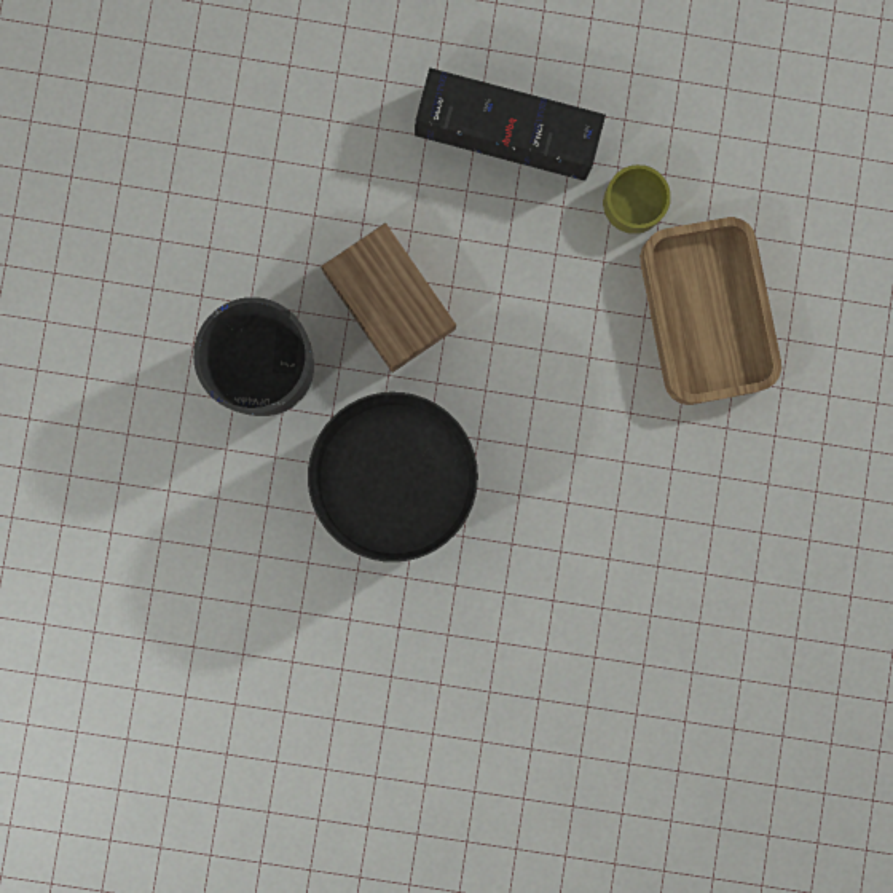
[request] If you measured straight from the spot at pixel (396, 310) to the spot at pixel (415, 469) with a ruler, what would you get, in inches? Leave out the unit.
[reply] 4.0
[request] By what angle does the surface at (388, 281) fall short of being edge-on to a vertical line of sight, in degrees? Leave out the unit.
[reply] 90
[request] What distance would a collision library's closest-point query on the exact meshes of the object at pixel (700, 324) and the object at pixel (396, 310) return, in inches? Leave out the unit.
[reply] 5.0
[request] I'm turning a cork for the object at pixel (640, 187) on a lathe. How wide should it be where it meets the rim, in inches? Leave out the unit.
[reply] 1.4
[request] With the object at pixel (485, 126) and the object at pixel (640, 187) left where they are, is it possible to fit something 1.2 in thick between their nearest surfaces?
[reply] nope
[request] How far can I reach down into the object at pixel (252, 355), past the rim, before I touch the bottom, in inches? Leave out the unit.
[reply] 2.3
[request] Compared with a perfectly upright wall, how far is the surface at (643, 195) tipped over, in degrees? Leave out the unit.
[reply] 90
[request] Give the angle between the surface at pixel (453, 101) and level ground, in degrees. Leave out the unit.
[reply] 0
